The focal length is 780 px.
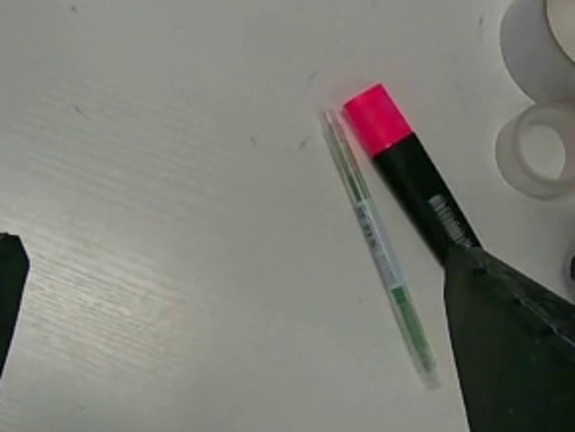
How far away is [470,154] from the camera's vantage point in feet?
1.43

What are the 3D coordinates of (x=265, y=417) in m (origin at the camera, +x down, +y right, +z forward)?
(0.096, -0.011, 0.381)

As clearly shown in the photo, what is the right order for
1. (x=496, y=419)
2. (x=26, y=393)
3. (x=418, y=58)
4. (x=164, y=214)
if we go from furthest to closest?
(x=418, y=58), (x=164, y=214), (x=26, y=393), (x=496, y=419)

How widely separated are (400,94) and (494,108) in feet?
0.19

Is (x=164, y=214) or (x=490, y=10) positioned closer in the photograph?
(x=164, y=214)

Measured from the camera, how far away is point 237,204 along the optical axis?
399mm

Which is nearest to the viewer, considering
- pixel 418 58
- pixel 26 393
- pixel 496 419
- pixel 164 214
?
pixel 496 419

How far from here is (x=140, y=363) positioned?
14.66 inches

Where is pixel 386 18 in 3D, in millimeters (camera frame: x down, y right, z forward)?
(-112, 56, 439)

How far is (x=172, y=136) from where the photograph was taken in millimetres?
397

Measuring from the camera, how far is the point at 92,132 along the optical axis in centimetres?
38.9

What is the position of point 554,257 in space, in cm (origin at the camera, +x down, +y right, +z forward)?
(2.2, 14.5, 43.3)

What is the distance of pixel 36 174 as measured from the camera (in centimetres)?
37.8

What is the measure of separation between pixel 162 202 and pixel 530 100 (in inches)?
8.68

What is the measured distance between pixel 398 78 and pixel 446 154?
49 mm

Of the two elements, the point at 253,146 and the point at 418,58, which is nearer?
the point at 253,146

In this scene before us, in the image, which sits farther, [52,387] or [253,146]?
[253,146]

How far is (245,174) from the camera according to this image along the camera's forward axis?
403 mm

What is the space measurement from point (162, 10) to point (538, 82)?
0.21 meters

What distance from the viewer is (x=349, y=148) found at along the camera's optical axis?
0.41 m

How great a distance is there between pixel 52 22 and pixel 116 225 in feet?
0.37

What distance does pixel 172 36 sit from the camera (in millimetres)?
408

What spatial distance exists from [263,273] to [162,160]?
7.7 cm
